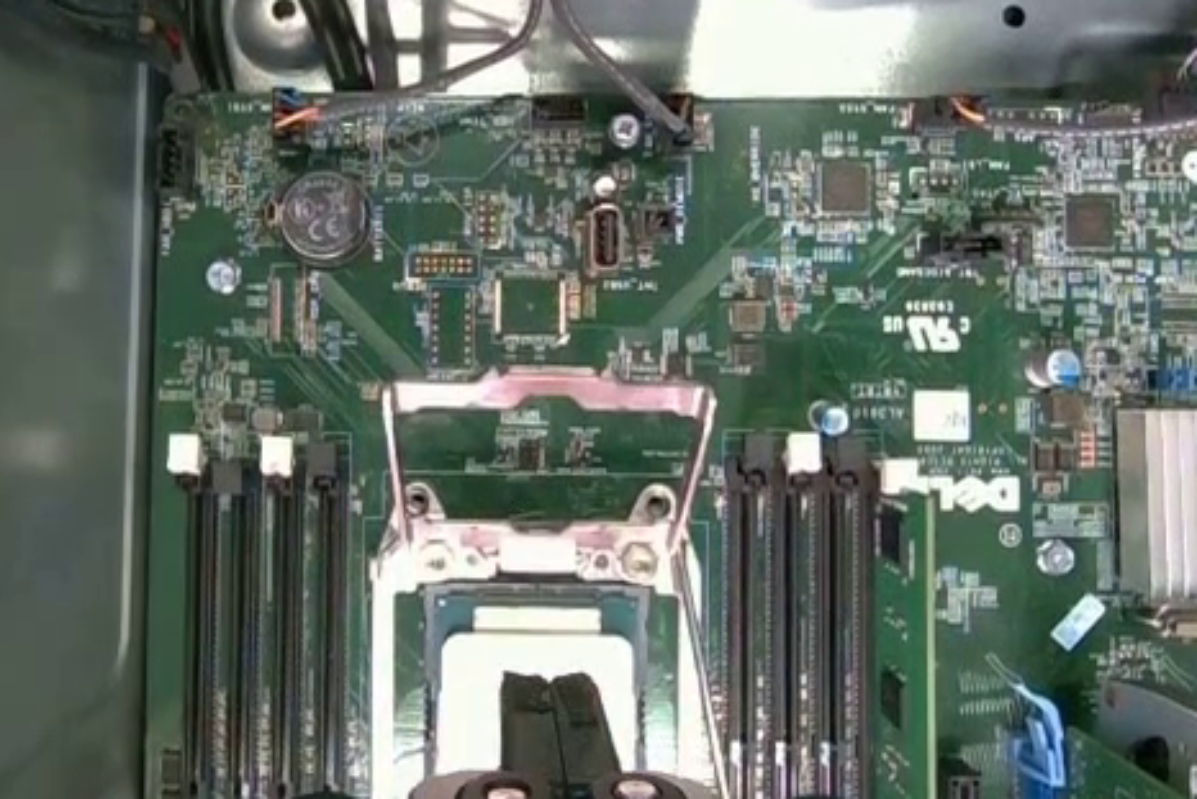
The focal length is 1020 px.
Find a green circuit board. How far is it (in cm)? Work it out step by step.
Position in the image: (874, 273)
Endpoints: (153, 474), (1113, 482)
Size in the image = sqrt((1113 - 153)**2 + (482 - 474)**2) = 960 px
Real size ~ 22.4 cm
Depth = focal length * real size / size in the image = 1020 * 22.4 / 960 = 23.8 cm
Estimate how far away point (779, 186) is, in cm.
24.0
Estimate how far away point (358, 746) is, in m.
0.232
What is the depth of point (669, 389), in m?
0.233
